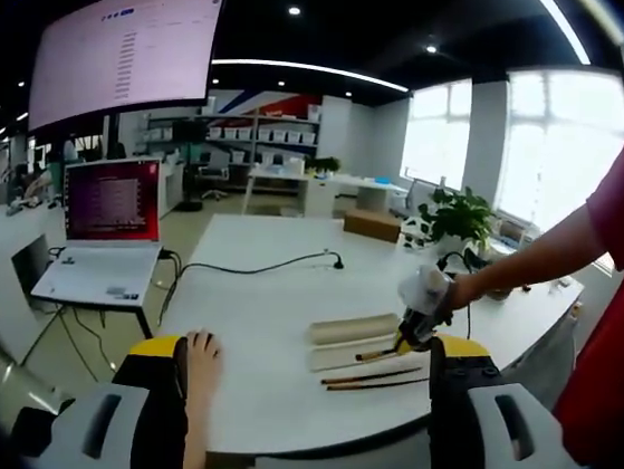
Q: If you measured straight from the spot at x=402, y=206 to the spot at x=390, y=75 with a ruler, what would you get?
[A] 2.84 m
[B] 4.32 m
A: [A] 2.84 m
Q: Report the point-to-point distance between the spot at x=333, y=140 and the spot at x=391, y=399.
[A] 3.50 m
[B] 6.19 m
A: [B] 6.19 m
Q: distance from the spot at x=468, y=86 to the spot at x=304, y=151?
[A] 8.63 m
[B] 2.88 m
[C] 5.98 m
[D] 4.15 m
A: [D] 4.15 m
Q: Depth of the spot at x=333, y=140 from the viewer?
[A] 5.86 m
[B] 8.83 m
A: [A] 5.86 m
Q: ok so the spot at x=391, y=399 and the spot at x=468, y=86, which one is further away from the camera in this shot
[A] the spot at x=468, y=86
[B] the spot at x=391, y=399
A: [A] the spot at x=468, y=86
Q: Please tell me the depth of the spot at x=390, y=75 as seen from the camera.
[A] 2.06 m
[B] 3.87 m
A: [B] 3.87 m
